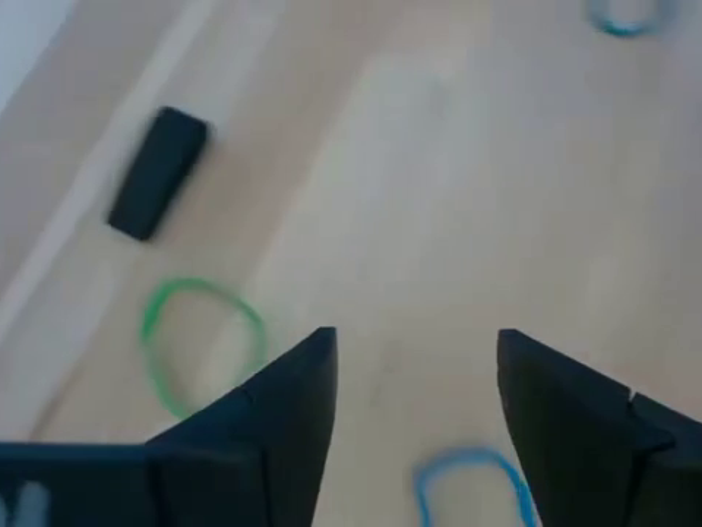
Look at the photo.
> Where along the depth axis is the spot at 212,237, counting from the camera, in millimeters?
217 mm
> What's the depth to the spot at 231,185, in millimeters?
221 mm
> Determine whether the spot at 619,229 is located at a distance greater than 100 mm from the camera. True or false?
true
